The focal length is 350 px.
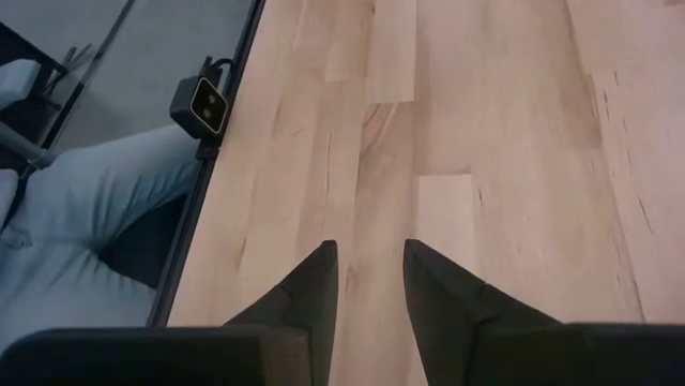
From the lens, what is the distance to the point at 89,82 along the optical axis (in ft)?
7.164

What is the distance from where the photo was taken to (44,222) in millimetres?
645

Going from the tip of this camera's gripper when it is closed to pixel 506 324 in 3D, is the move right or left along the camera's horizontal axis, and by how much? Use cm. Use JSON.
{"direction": "right", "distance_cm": 1.8}

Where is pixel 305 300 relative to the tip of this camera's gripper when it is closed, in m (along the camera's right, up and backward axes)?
(-0.017, -0.002, 0.043)

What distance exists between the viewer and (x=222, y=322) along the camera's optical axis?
0.275 metres

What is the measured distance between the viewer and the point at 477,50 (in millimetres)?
326

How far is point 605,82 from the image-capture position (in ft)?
0.913

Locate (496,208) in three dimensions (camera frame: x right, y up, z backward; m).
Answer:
(0.116, -0.010, -0.257)

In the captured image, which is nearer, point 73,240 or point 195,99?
point 195,99

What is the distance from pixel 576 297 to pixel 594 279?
17 mm

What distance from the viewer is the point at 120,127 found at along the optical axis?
6.193 ft

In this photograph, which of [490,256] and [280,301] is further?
[490,256]

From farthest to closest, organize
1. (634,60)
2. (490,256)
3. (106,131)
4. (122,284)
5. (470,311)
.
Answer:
1. (106,131)
2. (122,284)
3. (634,60)
4. (490,256)
5. (470,311)

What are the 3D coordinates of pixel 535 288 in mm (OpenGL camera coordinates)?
(129, -61, -227)

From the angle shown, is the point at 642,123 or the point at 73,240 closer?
the point at 642,123

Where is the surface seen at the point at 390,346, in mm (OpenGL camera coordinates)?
(34, -103, -235)

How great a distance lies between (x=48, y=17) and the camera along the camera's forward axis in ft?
8.988

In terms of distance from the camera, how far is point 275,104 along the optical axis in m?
0.366

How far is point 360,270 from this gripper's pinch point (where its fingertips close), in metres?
0.159

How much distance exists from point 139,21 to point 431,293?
2.907m

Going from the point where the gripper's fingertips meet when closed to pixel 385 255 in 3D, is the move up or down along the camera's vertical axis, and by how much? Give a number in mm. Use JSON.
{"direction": "down", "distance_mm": 27}

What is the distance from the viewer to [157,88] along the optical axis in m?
1.948

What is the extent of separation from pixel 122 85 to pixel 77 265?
1831 mm

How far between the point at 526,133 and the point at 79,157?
0.814 m

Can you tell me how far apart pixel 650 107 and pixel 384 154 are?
0.663 ft

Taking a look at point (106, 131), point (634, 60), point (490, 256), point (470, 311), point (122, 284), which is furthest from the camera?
point (106, 131)

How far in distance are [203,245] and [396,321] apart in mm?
181
